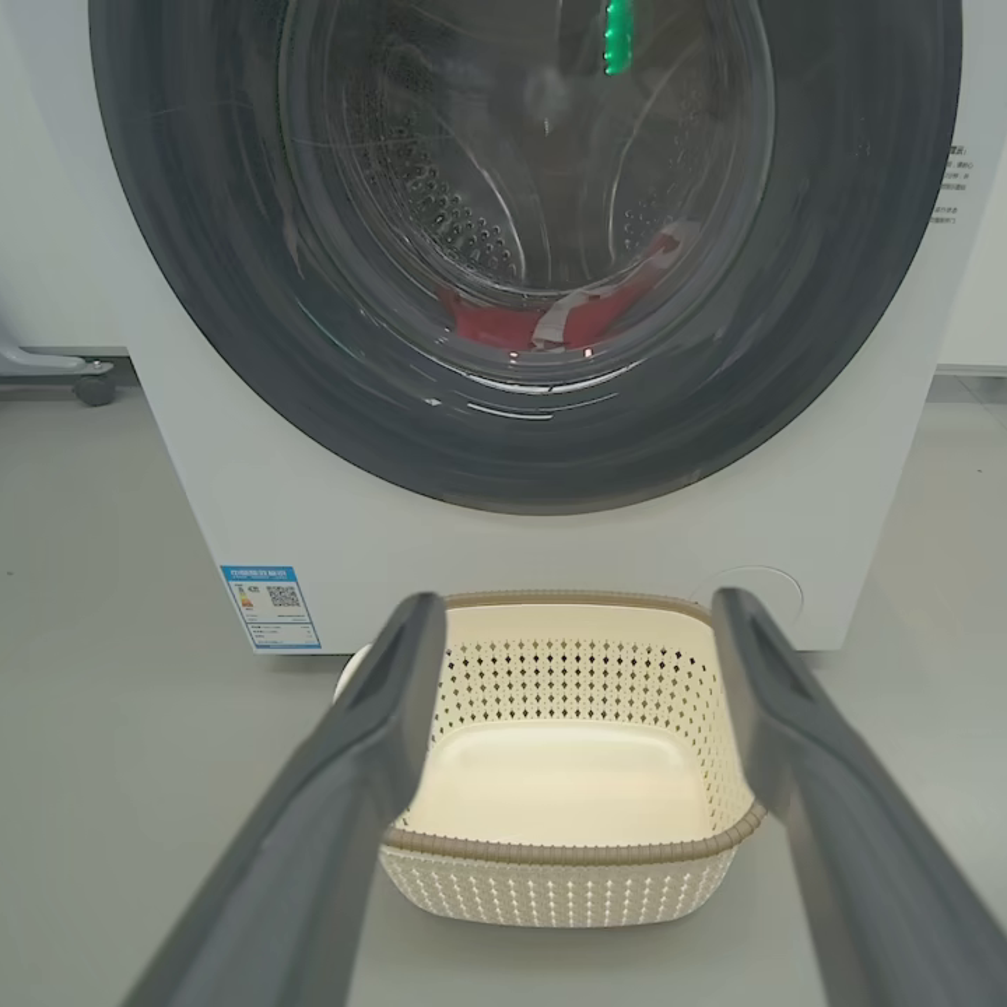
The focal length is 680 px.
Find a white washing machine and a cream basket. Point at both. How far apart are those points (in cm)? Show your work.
White washing machine: at (532, 246), depth ≈ 46.1 cm
Cream basket: at (575, 823), depth ≈ 48.7 cm
Offset across the image ≈ 40.4 cm
Depth offset = 48.7 − 46.1 = 2.6 cm
Distance = √(offset across the image² + depth offset²) = √(40.4² + 2.6²) = 40.5 cm
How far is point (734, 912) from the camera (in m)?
0.438
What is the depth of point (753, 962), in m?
0.414
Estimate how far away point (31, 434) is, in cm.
99.4
